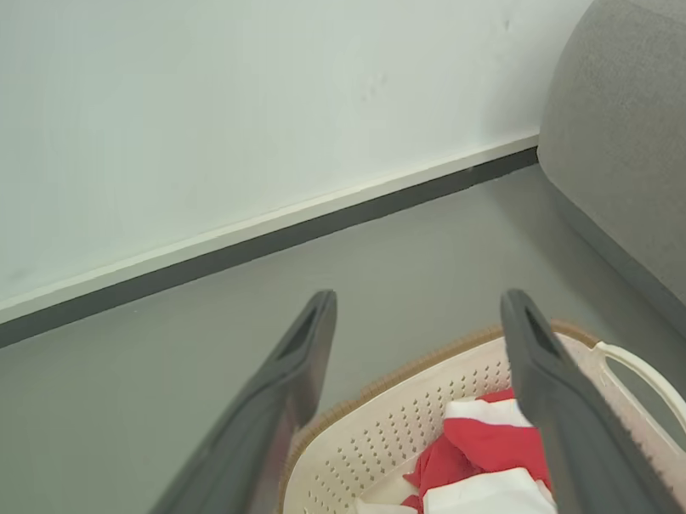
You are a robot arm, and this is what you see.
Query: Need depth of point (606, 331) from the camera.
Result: approx. 46.9 centimetres
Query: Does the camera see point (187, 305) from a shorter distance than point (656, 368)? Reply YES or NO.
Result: NO
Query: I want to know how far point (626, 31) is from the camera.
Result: approx. 36.9 centimetres
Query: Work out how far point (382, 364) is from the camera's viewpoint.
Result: approx. 50.2 centimetres
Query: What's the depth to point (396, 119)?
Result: approx. 57.9 centimetres
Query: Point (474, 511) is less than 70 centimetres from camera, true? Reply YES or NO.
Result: YES
